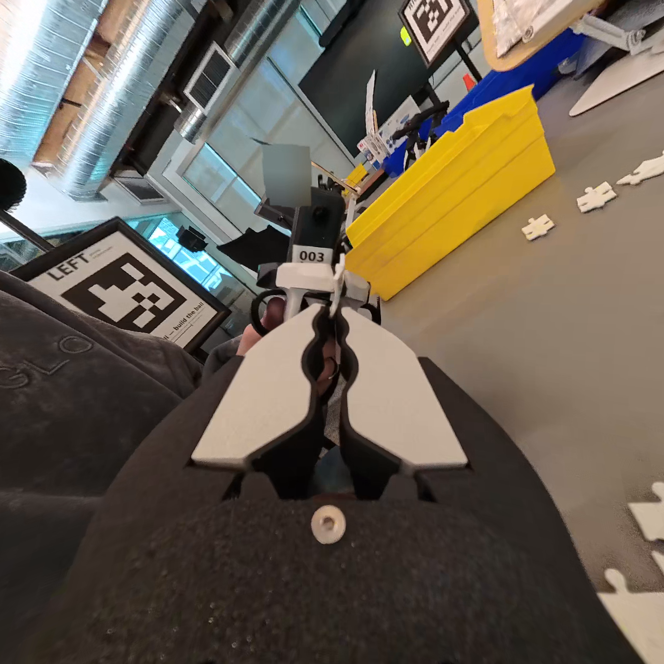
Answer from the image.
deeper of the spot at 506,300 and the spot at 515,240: the spot at 515,240
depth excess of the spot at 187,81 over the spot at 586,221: 356 centimeters
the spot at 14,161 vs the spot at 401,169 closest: the spot at 401,169
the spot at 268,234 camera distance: 241 centimeters
